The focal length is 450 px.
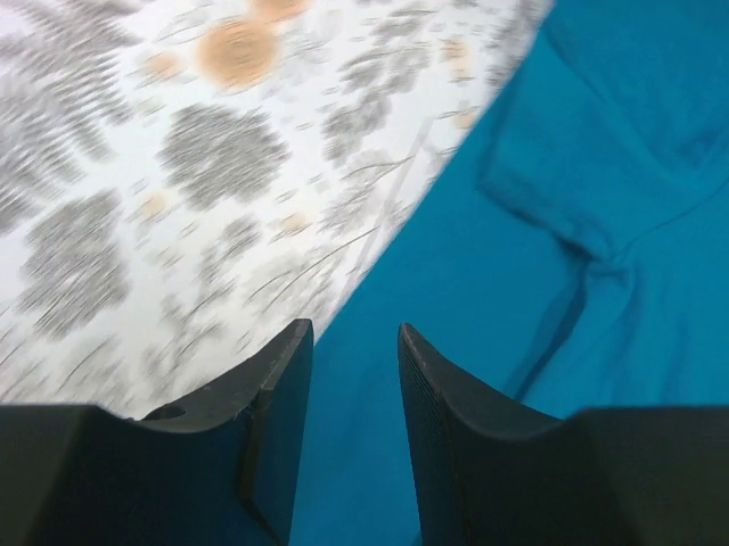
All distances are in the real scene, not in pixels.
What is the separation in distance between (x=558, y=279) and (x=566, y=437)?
7.92 inches

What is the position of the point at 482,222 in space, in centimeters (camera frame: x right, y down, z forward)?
(6.4, -2.7, 22.4)

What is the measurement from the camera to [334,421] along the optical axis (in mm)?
208

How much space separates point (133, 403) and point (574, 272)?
223 mm

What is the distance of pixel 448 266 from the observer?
220 mm

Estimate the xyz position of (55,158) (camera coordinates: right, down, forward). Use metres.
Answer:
(-0.154, -0.061, 0.227)

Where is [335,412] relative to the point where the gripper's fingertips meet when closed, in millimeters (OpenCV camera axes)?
(-8, 45, 60)

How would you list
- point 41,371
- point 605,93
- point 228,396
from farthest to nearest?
point 605,93
point 41,371
point 228,396

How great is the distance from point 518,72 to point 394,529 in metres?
0.239

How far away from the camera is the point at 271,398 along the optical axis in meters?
0.086

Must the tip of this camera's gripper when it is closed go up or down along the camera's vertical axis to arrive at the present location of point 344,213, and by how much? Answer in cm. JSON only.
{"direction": "up", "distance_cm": 5.0}

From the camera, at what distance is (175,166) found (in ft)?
0.749

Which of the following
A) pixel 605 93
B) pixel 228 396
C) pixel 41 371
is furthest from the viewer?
pixel 605 93

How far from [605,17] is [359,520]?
11.49 inches

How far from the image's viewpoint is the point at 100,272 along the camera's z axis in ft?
0.718

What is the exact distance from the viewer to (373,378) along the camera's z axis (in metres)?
0.212

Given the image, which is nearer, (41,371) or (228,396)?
(228,396)

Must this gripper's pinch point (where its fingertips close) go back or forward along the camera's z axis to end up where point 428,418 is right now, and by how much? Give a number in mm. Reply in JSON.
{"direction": "back", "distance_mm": 64}

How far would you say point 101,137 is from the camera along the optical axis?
22.9 centimetres

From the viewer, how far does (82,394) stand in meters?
0.210

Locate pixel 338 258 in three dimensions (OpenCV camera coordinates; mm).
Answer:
(-8, -9, 224)

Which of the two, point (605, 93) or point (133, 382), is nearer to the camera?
point (133, 382)

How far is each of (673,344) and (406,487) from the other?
0.147m

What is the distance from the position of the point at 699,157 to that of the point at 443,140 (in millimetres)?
133

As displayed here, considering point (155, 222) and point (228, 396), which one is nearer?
point (228, 396)

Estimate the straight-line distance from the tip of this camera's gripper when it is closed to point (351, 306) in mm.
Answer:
69

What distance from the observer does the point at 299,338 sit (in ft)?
0.409
